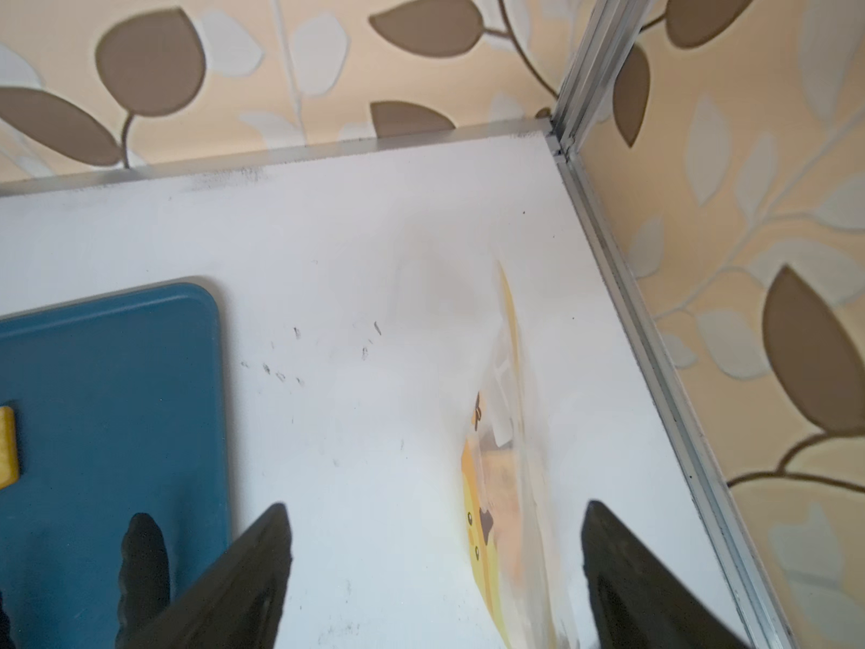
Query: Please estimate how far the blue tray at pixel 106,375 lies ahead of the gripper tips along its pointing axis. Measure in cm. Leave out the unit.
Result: 18.3
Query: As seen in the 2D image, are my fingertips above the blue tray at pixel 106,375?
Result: no
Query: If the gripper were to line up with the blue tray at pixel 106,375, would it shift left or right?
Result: left
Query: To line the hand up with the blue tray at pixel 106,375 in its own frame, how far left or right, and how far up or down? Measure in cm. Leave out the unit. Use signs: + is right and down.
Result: -26.9, 8.4
